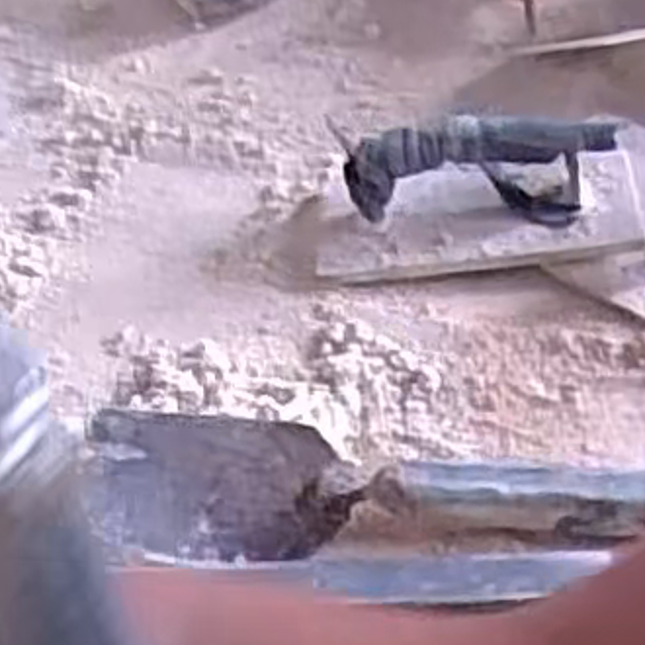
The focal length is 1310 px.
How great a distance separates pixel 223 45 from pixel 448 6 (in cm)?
15.8

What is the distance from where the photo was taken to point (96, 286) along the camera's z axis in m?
0.744

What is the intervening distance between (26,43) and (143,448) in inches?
16.62

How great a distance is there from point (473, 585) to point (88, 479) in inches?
9.16

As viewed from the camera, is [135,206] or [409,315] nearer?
[409,315]

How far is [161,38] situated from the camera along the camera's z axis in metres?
0.934

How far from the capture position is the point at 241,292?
72.1 cm

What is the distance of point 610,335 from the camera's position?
0.669 meters

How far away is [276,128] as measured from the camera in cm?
83.4

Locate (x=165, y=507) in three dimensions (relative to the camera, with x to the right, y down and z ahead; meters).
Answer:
(-0.072, 0.085, 0.611)

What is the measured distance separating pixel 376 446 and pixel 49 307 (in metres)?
0.215

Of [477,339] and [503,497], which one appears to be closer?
[503,497]

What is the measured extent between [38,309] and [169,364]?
0.098m

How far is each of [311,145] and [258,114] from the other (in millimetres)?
58

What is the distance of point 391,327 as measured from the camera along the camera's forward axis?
68.9 centimetres

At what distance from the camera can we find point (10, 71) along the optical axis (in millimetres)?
904

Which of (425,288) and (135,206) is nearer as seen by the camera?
(425,288)

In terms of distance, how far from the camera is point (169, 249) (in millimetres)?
758

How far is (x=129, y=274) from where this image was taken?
747 millimetres

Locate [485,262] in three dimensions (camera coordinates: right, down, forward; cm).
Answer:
(8.9, -3.2, 70.6)

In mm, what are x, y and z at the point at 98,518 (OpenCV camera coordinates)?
(-102, 90, 610)

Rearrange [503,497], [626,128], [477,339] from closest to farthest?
[503,497]
[477,339]
[626,128]

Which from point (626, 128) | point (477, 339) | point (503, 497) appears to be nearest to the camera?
point (503, 497)
